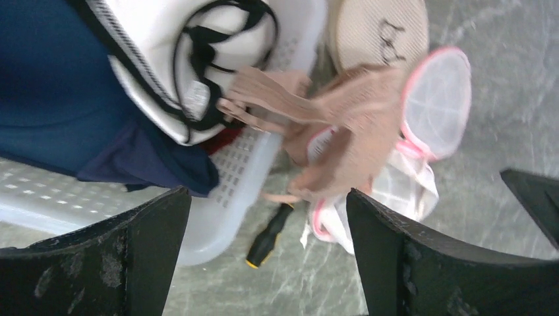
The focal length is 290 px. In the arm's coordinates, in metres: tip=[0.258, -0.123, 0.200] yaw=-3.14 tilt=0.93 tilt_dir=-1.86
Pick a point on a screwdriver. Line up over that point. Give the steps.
Screwdriver: at (262, 246)
Going straight down, the gripper lands at: (229, 178)
Gap right in the picture ≈ 0.052 m
Gap up in the picture ≈ -0.084 m
Picture right, in the arm's axes = (cos(yaw), sin(yaw)) = (cos(-3.14), sin(-3.14)) = (-1.000, -0.002)
Picture up, in the arm's axes = (-sin(yaw), cos(yaw)) = (0.002, -1.000)
Move = gap right × picture right + gap up × picture up = 0.052 × (-1.000, -0.002) + (-0.084) × (0.002, -1.000) = (-0.052, 0.084) m
New position = tip + move = (0.258, -0.123) + (-0.052, 0.084) = (0.206, -0.039) m
Distance to move = √((-0.052)² + 0.084²) = 0.099 m
Lined up already (within 0.02 m)? 0.099 ≥ 0.02, so no
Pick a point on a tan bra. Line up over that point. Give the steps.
Tan bra: at (356, 105)
Going straight down, the gripper lands at: (229, 178)
Gap right in the picture ≈ 0.078 m
Gap up in the picture ≈ 0.057 m
Picture right, in the arm's axes = (cos(yaw), sin(yaw)) = (cos(-3.14), sin(-3.14)) = (-1.000, -0.002)
Picture up, in the arm's axes = (-sin(yaw), cos(yaw)) = (0.002, -1.000)
Move = gap right × picture right + gap up × picture up = 0.078 × (-1.000, -0.002) + 0.057 × (0.002, -1.000) = (-0.078, -0.057) m
New position = tip + move = (0.258, -0.123) + (-0.078, -0.057) = (0.180, -0.180) m
Distance to move = √((-0.078)² + (-0.057)²) = 0.097 m
Lined up already (within 0.02 m)? 0.097 ≥ 0.02, so no
